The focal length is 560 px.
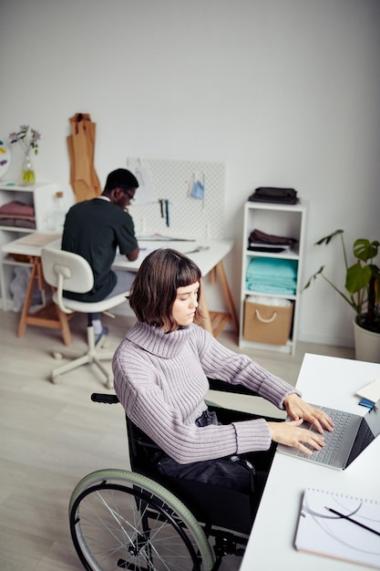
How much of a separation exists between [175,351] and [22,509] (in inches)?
44.0

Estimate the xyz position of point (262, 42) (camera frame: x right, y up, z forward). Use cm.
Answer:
(42, 141, 324)

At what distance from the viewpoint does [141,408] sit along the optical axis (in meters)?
1.49

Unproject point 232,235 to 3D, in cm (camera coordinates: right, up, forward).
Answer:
(28, 33, 370)

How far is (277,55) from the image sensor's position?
10.6 feet

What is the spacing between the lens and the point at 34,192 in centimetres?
379

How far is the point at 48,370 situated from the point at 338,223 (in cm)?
196

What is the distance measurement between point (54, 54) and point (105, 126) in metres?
0.58

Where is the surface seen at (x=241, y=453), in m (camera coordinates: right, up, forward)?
(0.15, -0.48, 1.61)

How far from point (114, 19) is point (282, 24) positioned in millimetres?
1056

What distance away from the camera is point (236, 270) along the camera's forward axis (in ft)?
12.4

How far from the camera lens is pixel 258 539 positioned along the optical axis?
1.19 meters

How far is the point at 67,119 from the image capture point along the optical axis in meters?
3.81

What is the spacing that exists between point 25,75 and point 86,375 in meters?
2.12

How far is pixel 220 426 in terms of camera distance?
4.98 feet

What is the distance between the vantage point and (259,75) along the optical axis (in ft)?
10.9

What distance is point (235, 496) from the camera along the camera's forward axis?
5.07 feet

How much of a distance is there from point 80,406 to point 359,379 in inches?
63.9

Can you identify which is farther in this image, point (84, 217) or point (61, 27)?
point (61, 27)

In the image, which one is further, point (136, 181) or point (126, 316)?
point (126, 316)
